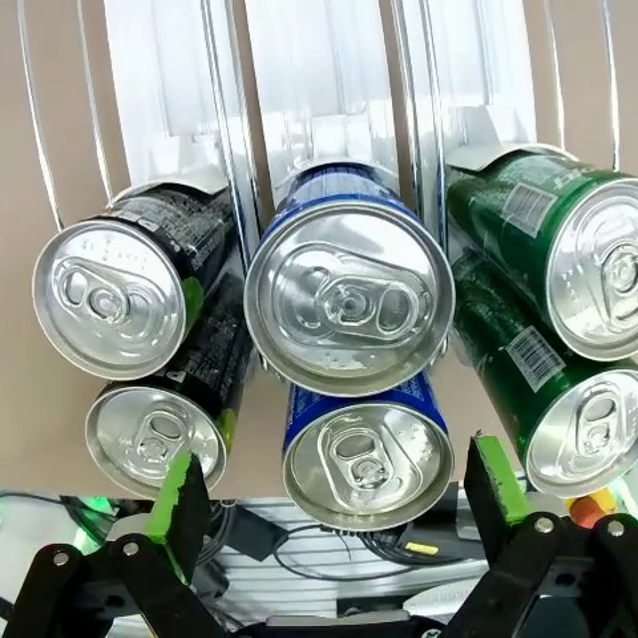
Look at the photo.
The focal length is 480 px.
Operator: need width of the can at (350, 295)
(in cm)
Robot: Side to side, the width of the can at (350, 295) is about 5.0 centimetres.
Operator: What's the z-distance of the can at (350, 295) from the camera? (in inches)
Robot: Relative to the camera, the can at (350, 295) sits at a depth of 4.5 inches.
